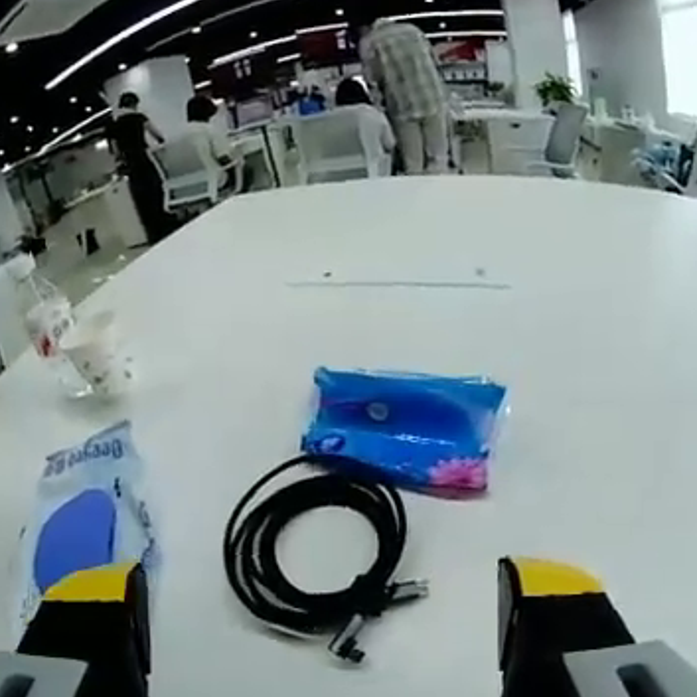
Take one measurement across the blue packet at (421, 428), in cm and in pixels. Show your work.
Real size ≈ 12.0 cm
Opposite edges: (314, 414), (492, 438)
Apparent size = sqrt((492 - 314)^2 + (438 - 414)^2) = 180 px
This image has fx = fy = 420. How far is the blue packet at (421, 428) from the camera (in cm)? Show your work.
Distance = focal length * real size / apparent size = 420 * 12.0 / 180 = 28.0 cm
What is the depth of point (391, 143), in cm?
218.5
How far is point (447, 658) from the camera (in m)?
0.16
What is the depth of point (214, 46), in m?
4.22
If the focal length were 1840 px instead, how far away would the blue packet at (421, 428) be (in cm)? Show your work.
Distance = focal length * real size / apparent size = 1840 * 12.0 / 180 = 122.7 cm
